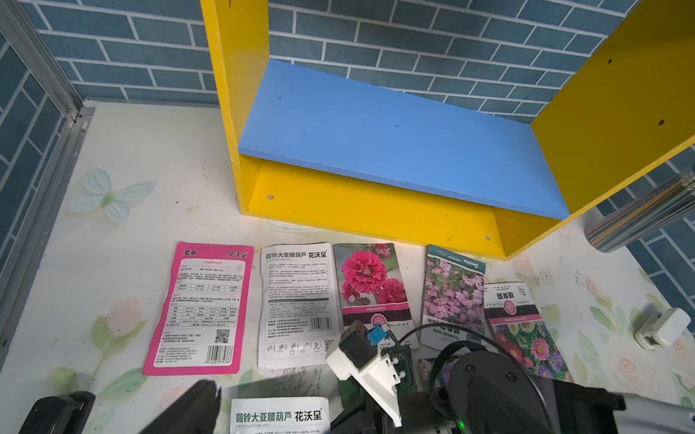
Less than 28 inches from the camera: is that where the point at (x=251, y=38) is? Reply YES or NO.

YES

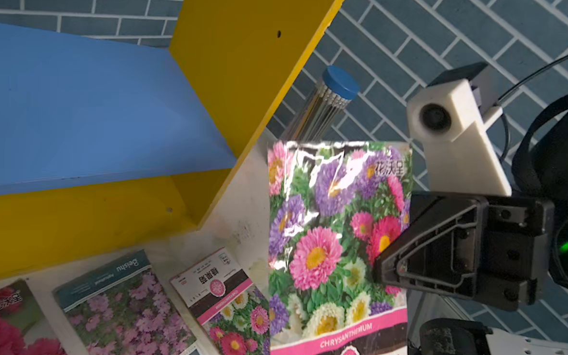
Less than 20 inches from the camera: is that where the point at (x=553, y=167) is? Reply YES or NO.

YES

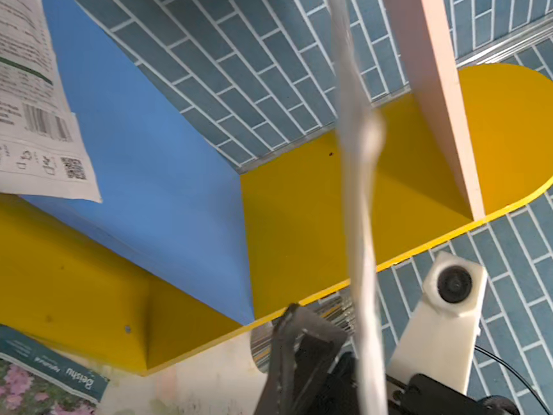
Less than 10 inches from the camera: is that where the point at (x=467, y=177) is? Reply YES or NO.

NO

